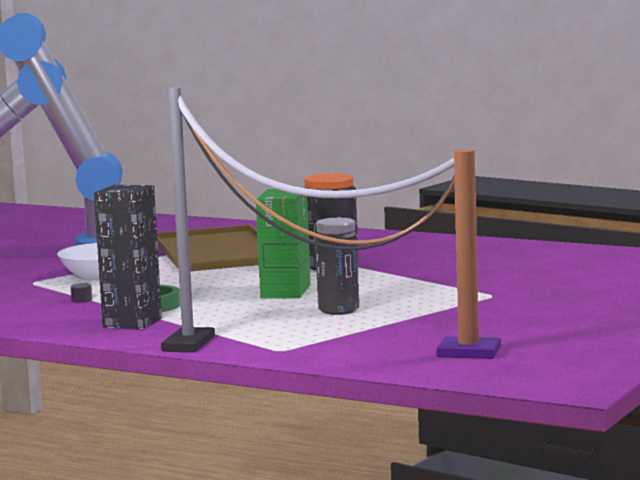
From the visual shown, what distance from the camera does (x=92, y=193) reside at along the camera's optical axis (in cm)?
310.8

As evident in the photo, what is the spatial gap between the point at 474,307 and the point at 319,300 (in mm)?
340

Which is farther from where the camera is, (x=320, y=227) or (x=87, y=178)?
(x=87, y=178)

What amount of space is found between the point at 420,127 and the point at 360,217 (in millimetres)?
348

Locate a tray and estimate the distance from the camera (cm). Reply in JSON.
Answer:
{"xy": [215, 247], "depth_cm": 317.2}

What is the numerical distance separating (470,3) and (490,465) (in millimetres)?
2008

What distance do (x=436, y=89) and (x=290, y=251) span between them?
117.14 inches

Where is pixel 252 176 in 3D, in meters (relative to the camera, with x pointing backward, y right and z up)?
(-2.445, -0.093, 0.088)

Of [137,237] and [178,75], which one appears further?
[178,75]

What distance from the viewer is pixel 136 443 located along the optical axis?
466.9 centimetres

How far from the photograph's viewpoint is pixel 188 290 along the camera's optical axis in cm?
250.3

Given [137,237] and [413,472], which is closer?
[137,237]

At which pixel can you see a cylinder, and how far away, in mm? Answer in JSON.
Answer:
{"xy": [81, 292], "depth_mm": 2799}

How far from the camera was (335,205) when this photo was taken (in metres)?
2.926

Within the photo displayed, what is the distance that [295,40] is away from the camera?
5584 mm

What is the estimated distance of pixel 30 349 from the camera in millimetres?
2584

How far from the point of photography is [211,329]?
2547 mm

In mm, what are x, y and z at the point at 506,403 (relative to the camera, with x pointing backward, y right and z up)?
(-2209, 232, -204)

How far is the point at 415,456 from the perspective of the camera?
4.474m
